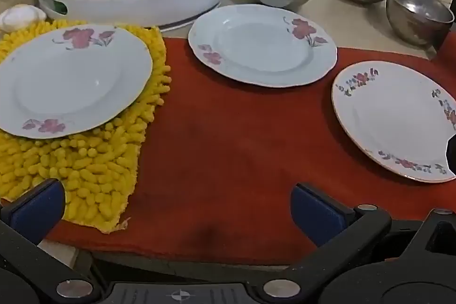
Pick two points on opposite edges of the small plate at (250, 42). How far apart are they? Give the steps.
Physical span ≈ 17.6 cm
Edge pixels: (190, 31), (336, 60)
Apparent span = √((336 - 190)² + (60 - 31)²) = 149 px
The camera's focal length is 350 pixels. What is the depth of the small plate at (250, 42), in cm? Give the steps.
Distance = focal length · physical span / apparent span = 350 · 17.6 / 149 = 41.3 cm
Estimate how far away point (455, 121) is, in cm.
29.9
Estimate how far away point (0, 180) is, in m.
0.26
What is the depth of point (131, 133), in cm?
29.7
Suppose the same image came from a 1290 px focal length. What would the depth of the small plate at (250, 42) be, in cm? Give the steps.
Distance = focal length · physical span / apparent span = 1290 · 17.6 / 149 = 152.4 cm
